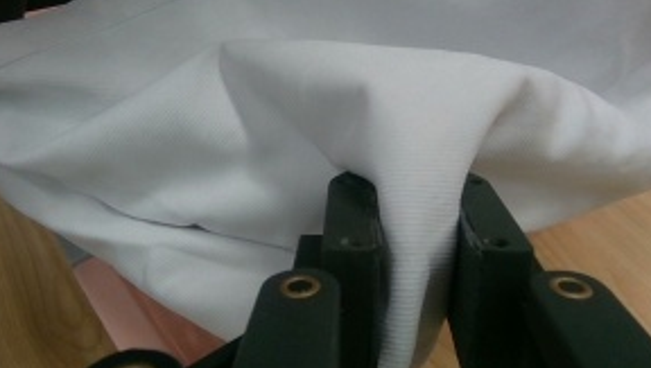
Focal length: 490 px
The spot at (x=21, y=258) nearer to the lens than the spot at (x=197, y=134)? Answer in JSON. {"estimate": false}
Which has more distance from the camera: the spot at (x=582, y=104) or the spot at (x=611, y=330)? Answer in JSON. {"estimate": "spot at (x=582, y=104)"}
farther from camera: the spot at (x=57, y=310) than the spot at (x=326, y=84)? Answer in JSON. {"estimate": true}
